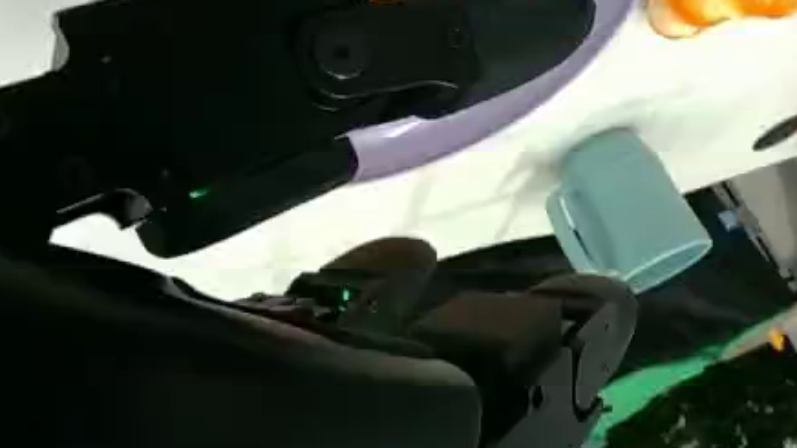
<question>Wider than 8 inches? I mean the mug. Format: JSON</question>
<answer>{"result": false}</answer>
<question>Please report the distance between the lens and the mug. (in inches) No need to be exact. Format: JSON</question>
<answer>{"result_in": 18}</answer>
